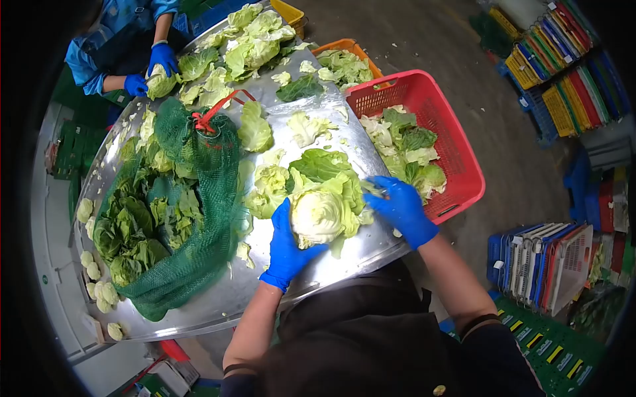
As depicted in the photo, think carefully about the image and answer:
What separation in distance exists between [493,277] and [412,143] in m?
1.391

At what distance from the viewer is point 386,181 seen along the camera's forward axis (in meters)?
0.373

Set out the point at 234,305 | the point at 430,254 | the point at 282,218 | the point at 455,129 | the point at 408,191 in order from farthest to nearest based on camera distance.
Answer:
the point at 455,129 > the point at 234,305 > the point at 282,218 > the point at 408,191 > the point at 430,254

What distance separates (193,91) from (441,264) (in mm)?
862

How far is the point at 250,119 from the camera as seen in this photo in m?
0.498

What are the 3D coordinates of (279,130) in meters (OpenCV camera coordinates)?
(-0.152, -0.191, 0.518)

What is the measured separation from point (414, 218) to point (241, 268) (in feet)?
1.481

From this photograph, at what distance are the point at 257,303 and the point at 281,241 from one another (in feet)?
0.440

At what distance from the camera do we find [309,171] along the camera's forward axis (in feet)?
1.584

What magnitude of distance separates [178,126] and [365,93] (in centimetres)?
69.5

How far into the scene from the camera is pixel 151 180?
0.427 m

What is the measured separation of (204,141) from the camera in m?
0.385

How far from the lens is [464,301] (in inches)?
9.85

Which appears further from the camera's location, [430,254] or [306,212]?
[306,212]

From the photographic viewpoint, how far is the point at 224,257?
1.550 ft

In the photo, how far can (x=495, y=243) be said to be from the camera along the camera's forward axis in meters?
1.329

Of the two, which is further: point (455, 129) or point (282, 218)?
point (455, 129)

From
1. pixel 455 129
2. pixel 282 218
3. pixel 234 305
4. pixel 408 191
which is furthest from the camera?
pixel 455 129

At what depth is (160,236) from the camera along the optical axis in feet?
1.600

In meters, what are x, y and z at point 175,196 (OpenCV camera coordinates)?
(-0.505, -0.012, 0.501)

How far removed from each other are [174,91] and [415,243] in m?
0.923

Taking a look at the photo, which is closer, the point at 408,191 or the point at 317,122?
the point at 408,191

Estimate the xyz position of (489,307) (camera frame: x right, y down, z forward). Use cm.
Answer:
(25.2, 17.6, 22.8)
